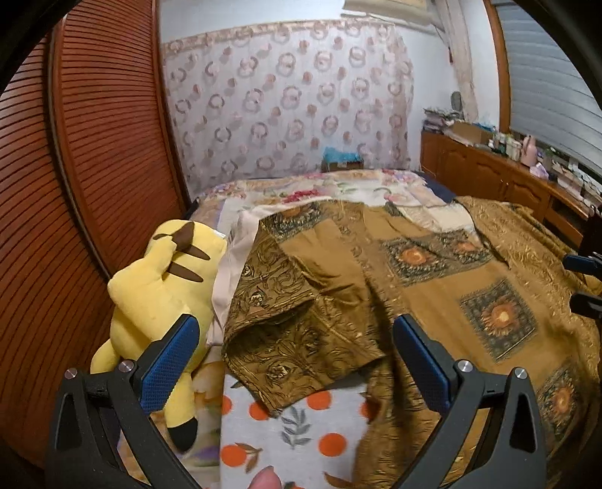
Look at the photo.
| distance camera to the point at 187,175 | 1.92 m |
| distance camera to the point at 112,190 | 0.55 m |
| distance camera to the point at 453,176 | 1.54 m |
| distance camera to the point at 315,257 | 0.24 m |
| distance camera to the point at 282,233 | 0.28 m |
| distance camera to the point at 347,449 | 0.12 m |
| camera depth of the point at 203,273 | 0.48 m |
